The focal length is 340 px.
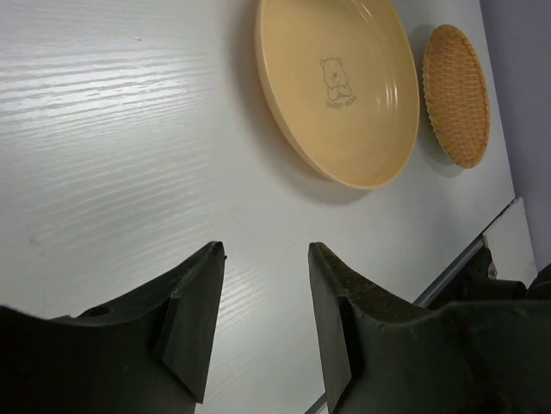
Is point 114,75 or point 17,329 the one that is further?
point 114,75

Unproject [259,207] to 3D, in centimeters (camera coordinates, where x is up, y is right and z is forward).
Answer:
(0.3, -1.3, 23.9)

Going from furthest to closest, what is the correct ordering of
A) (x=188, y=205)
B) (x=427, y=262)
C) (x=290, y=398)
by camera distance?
(x=427, y=262), (x=290, y=398), (x=188, y=205)

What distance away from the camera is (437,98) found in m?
0.398

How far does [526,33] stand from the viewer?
0.515 meters

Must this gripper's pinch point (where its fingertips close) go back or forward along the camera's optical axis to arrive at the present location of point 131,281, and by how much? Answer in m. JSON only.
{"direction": "forward", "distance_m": 0.033}

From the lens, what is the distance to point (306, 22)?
27.3cm

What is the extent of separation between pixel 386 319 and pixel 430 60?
1.320 feet

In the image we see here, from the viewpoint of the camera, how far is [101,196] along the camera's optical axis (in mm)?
176

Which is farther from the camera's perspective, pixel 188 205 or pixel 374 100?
pixel 374 100

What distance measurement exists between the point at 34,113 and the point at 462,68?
1.559 ft

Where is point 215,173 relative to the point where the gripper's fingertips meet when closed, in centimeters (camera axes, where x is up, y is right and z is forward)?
(4.1, -3.5, 6.9)

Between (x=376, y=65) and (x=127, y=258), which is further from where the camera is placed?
(x=376, y=65)

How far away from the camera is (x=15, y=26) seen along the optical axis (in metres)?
0.157

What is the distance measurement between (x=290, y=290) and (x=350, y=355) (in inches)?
7.39

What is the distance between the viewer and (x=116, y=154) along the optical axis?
18.2cm

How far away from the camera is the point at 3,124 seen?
0.152m

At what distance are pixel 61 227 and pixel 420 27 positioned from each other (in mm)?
433

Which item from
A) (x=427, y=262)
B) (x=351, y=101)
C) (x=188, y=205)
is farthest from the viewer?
(x=427, y=262)

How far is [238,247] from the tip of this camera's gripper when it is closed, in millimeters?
80

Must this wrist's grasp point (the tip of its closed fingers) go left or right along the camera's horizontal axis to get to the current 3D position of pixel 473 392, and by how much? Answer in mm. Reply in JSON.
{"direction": "right", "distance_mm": 25}

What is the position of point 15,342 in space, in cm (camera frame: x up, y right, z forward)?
(-1.5, -3.1, 3.9)

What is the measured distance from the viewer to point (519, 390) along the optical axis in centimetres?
2.9

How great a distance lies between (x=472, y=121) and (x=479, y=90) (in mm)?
50

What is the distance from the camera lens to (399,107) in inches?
13.10

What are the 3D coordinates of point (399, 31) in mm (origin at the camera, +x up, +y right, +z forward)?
(173, 116, 320)

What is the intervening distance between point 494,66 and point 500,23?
2.49 inches
